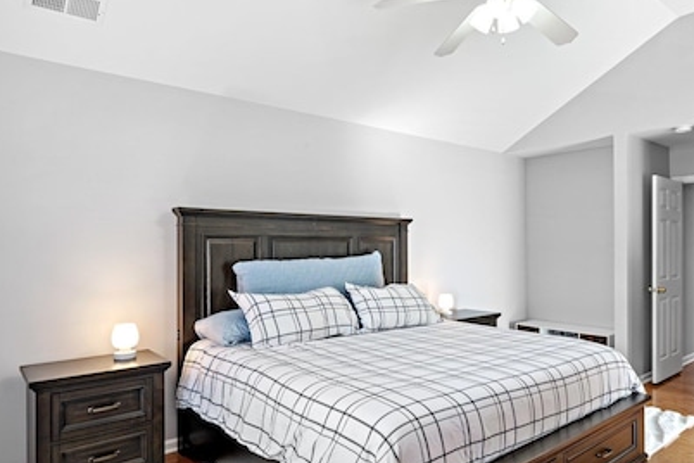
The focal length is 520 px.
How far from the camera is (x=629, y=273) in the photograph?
4600 mm

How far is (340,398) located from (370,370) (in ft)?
1.38

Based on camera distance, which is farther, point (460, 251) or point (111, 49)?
point (460, 251)

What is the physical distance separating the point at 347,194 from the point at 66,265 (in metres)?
2.12

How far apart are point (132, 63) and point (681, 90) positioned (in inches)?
166

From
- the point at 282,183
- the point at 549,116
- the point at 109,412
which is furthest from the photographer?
the point at 549,116

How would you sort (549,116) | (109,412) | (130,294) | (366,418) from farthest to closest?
(549,116), (130,294), (109,412), (366,418)

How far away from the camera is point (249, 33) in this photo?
3.36 meters

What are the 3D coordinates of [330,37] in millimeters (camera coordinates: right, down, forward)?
(-90, -1288, 3513)

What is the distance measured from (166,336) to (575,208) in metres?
4.27

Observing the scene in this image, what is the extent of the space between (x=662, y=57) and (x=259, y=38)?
3.39 m

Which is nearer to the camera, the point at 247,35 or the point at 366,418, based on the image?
the point at 366,418

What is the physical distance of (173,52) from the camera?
3365mm

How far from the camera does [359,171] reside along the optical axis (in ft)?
14.9

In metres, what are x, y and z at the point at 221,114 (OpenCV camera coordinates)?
(-0.86, -0.82, 3.80)

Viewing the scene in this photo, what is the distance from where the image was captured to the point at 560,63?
4452 mm

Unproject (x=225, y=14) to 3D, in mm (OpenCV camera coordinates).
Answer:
(-699, -1277, 3197)

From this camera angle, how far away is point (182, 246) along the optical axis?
352 centimetres

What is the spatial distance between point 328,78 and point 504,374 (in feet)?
8.25

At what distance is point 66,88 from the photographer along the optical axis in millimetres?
3247

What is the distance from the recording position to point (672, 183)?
4.84m

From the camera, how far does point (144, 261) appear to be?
3478mm

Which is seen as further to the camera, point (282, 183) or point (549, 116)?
point (549, 116)
